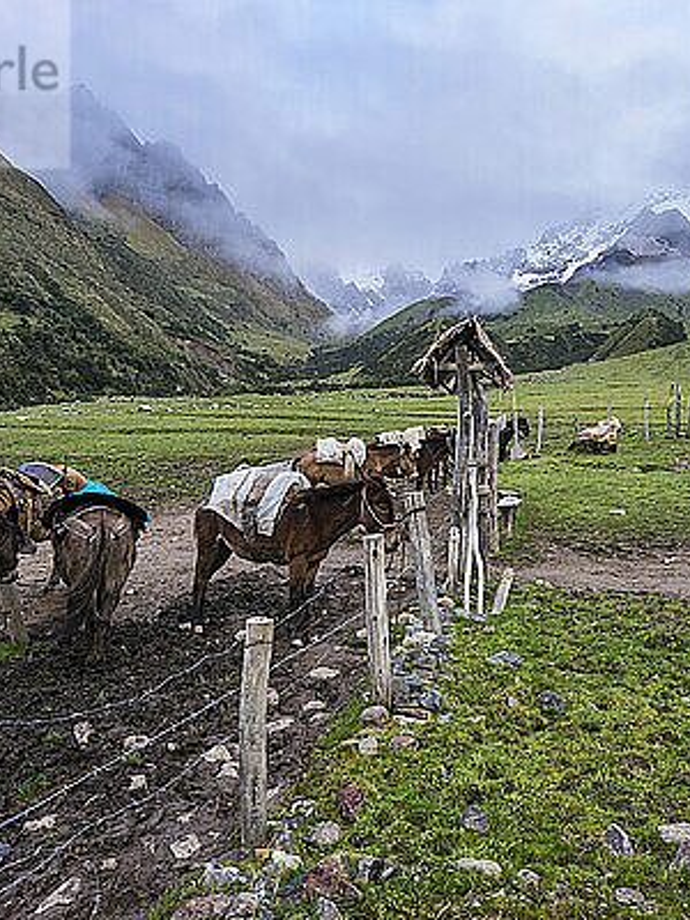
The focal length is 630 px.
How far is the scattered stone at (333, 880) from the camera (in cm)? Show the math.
Edge pixels: (305, 886), (357, 886)
Real size ≈ 29.4 cm
Size in pixels = 357 - 305 = 52 px
Distance from the camera = focal length × real size / size in pixels = 630 × 29.4 / 52 = 356.2 cm
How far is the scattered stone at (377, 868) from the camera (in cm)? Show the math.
Edge pixels: (356, 864), (399, 869)
Real size ≈ 24.7 cm
Size in pixels = √((399 - 356)² + (869 - 864)²) = 43 px
Distance from the camera = focal length × real size / size in pixels = 630 × 24.7 / 43 = 361.9 cm
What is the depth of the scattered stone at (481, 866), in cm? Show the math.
Edge pixels: (456, 862), (502, 871)
Real size ≈ 27.1 cm
Size in pixels = √((502 - 456)² + (871 - 862)²) = 47 px
Distance from the camera = focal length × real size / size in pixels = 630 × 27.1 / 47 = 363.3 cm
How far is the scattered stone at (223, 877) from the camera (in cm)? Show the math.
Edge pixels: (200, 875), (247, 880)
Real size ≈ 27.4 cm
Size in pixels = √((247 - 200)² + (880 - 875)²) = 47 px
Distance from the camera = focal length × real size / size in pixels = 630 × 27.4 / 47 = 367.3 cm
